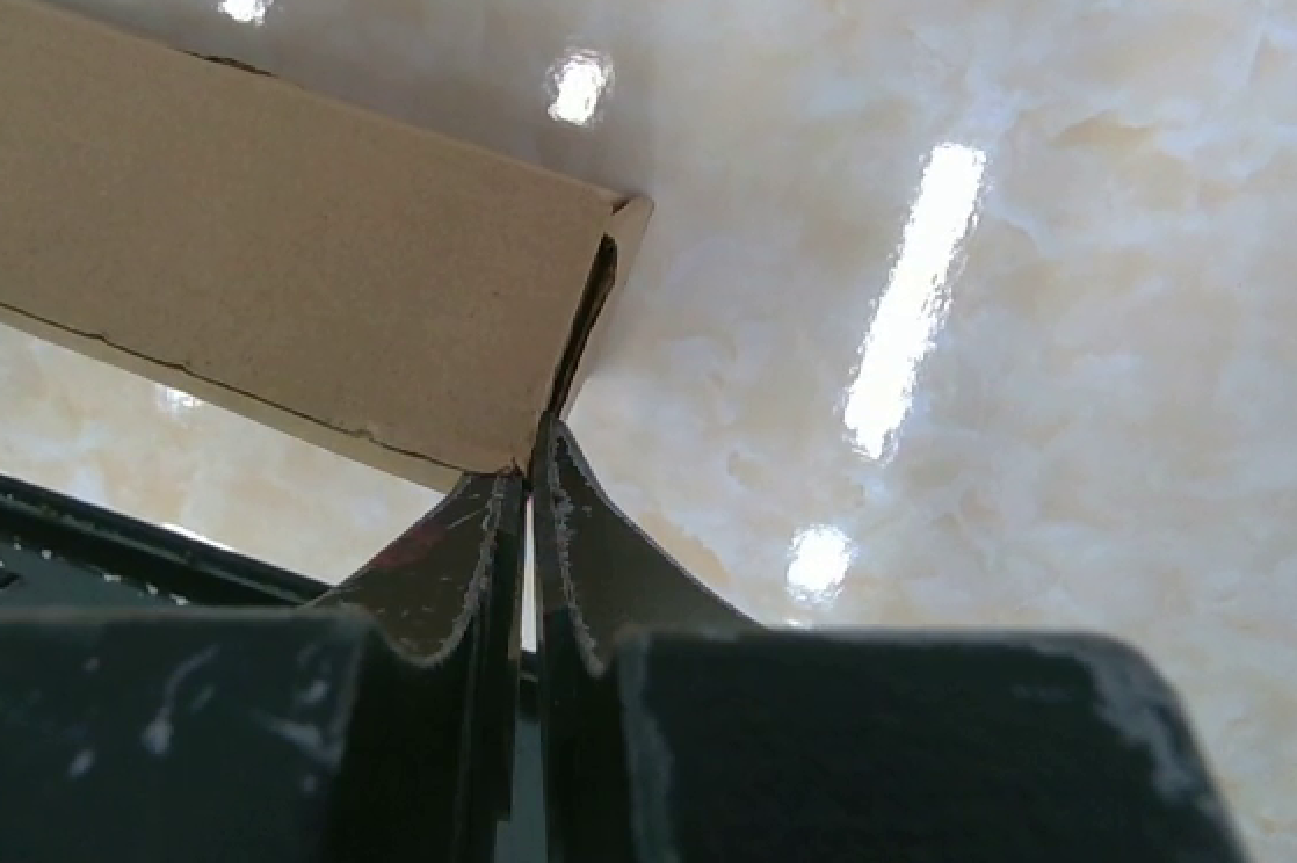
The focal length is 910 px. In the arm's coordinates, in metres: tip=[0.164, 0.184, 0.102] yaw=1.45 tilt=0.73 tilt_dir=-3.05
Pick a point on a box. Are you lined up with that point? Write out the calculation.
Box: pixel (365, 284)
Spot straight below the gripper: (600, 339)
Offset right in the image ≈ -0.021 m
Offset up in the image ≈ 0.027 m
Image right, in the arm's axes = (cos(yaw), sin(yaw)) = (cos(1.45), sin(1.45)) = (0.121, 0.993)
Image up, in the arm's axes = (-sin(yaw), cos(yaw)) = (-0.993, 0.121)
Move = offset right × image right + offset up × image up = -0.021 × (0.121, 0.993) + 0.027 × (-0.993, 0.121) = (-0.029, -0.018) m
New position = tip + move = (0.164, 0.184) + (-0.029, -0.018) = (0.135, 0.166) m
Distance to move = √((-0.029)² + (-0.018)²) = 0.034 m
Lined up (within 0.02 m)? 0.034 ≥ 0.02, so no
